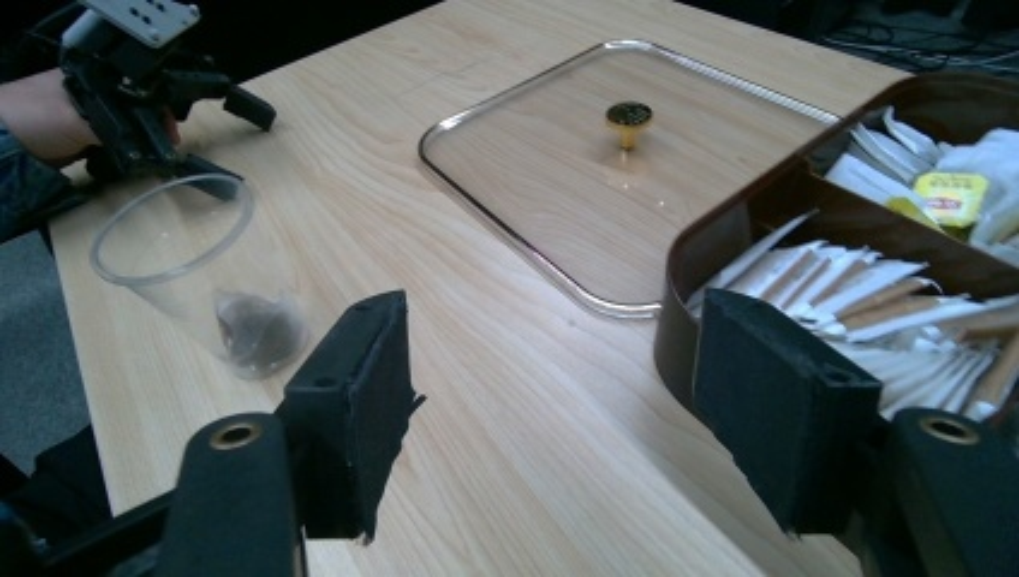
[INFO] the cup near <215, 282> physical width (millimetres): 59
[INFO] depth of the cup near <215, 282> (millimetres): 225
